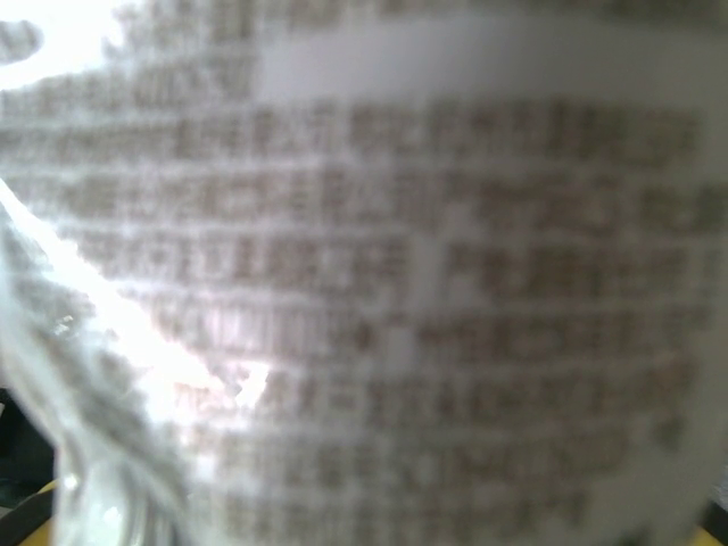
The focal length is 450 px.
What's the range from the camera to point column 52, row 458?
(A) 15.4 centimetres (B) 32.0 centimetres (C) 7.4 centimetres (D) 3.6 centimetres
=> B
